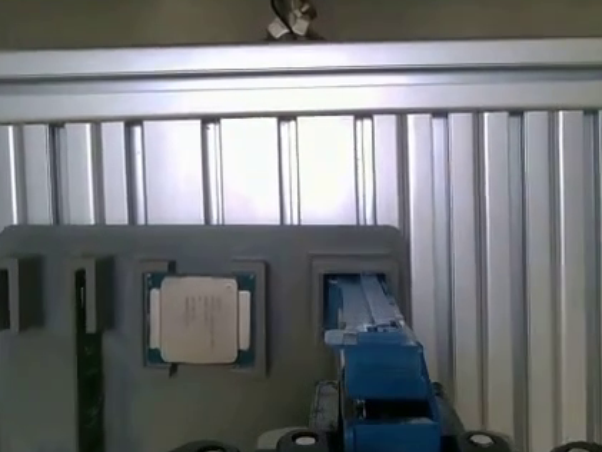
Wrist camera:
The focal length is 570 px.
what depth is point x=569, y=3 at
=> 1068 millimetres
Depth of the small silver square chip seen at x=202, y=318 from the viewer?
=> 272 millimetres
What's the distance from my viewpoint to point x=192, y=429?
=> 289 millimetres
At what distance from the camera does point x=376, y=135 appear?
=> 290 millimetres
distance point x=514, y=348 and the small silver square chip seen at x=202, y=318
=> 162 millimetres
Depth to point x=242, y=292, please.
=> 272 millimetres
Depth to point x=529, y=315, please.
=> 289 millimetres
